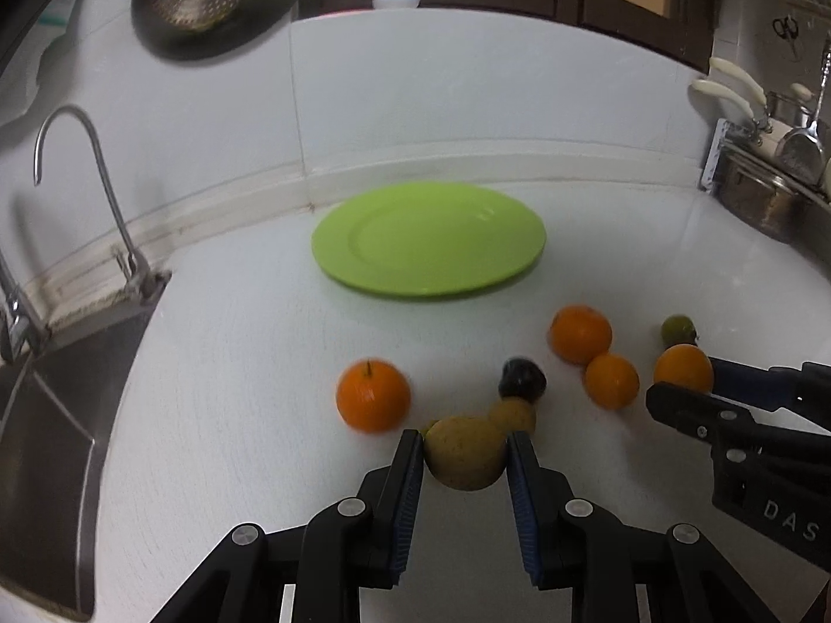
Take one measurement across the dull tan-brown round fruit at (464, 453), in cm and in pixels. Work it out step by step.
Physical span ≈ 2.4 cm
Opposite edges: (464, 417), (464, 490)
Apparent span = 490 - 417 = 73 px
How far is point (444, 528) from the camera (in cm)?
15.6
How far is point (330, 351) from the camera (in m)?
0.232
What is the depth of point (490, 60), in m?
0.341
